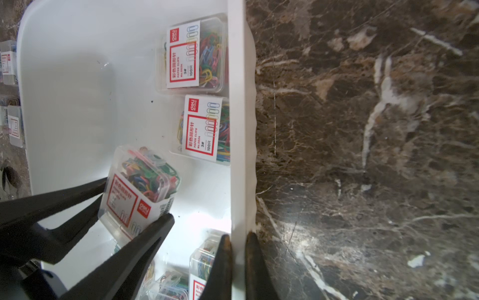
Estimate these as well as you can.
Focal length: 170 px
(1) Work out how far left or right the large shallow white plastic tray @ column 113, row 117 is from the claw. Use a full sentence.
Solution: The off-center distance of the large shallow white plastic tray from the gripper centerline is 6.4 inches to the left.
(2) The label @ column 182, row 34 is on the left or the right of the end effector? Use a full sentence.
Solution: Measured against the claw, the label @ column 182, row 34 lies left.
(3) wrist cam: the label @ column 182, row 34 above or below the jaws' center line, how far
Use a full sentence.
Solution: In the gripper's frame, the label @ column 182, row 34 sits relative to its pointing line, up or down, at 4.1 inches up.
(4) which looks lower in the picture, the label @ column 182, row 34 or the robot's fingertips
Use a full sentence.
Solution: The robot's fingertips are lower in the picture.
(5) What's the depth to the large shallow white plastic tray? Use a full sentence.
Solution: The distance from the camera to the large shallow white plastic tray is 8.5 inches.
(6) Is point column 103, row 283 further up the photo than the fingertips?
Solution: No.
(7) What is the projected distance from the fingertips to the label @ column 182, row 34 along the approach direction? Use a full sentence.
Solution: Along where the gripper points, the separation between its tips and the label @ column 182, row 34 is 4.0 inches.
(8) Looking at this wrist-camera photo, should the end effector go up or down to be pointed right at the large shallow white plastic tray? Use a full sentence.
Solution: For pointing at the large shallow white plastic tray, the required shift in the wrist image is up.
